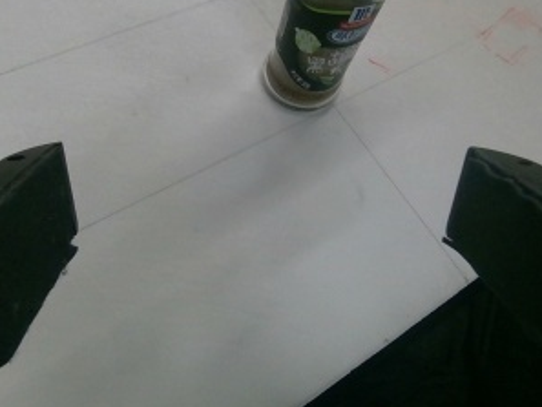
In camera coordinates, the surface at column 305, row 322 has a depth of 16.9 cm.
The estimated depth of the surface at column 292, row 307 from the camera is 17.0 cm.
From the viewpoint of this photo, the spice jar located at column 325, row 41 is 16.1 cm away.
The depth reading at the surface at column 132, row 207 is 17.2 cm.
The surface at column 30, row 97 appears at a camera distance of 18.2 cm.
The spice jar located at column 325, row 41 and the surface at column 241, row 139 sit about 6.0 cm from each other.
